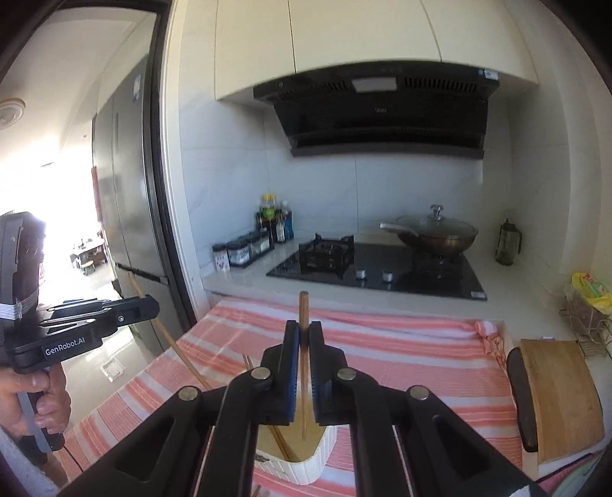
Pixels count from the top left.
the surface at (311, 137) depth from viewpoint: 94.9 cm
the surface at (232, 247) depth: 90.4 cm
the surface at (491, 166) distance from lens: 73.4 cm
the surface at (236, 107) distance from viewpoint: 89.3 cm
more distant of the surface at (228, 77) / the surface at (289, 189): the surface at (289, 189)
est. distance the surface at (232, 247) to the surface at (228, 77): 72.9 cm
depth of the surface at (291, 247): 111.3 cm
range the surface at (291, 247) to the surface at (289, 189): 33.5 cm
